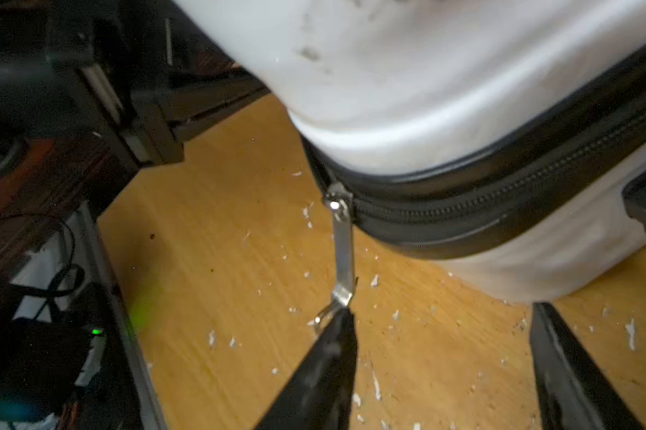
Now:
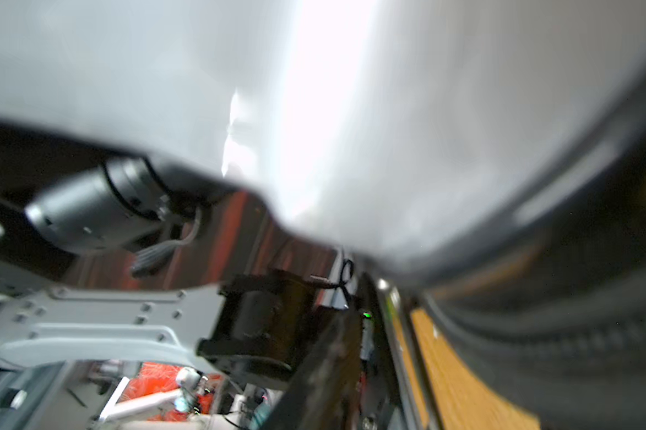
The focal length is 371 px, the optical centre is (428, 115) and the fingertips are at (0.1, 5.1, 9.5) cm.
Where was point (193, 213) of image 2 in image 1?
[7, 148]
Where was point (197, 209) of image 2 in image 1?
[14, 145]
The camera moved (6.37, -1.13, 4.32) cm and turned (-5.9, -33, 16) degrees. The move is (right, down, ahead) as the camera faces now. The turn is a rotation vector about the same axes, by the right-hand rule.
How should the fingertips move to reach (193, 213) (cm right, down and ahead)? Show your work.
Match in image 1: (7, 148)
Lens distortion: small
Corrected for the turn = (7, 148) rotated by (5.9, 33, -16) degrees = (336, 159)
Shift in x = 336 − 193 = 143 px
Pixels from centre = 336 − 428 = -92 px
Depth = (focal length × move right − pixels from centre × move ahead) / shift = (371 × 6.37 − (-92) × 4.32) / 143 = (2363.27 − (-397.44)) / 143 = 2760.71 / 143 = 19.3 cm
Right of the camera ≈ -12.3 cm
Down from the camera ≈ 4.8 cm
Offset = (right, down, depth) − fingertips = (-12.3, 4.8, 19.3) − (0.1, 5.1, 9.5) = (-12.4, -0.3, 9.8) cm
If I closed now, would that point be between the fingertips? no
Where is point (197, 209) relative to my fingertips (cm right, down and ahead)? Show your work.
Match in image 1: (14, 145)
Lens distortion: small
Corrected for the turn = (14, 145) rotated by (5.9, 33, -16) degrees = (339, 156)
Shift in x = 339 − 197 = 142 px
Pixels from centre = 339 − 428 = -89 px
Depth = (focal length × move right − pixels from centre × move ahead) / shift = (371 × 6.37 − (-89) × 4.32) / 142 = (2363.27 − (-384.48)) / 142 = 2747.75 / 142 = 19.4 cm
Right of the camera ≈ -12.1 cm
Down from the camera ≈ 4.6 cm
Offset = (right, down, depth) − fingertips = (-12.1, 4.6, 19.4) − (0.1, 5.1, 9.5) = (-12.2, -0.5, 9.9) cm
If I closed now, would that point be between the fingertips? no
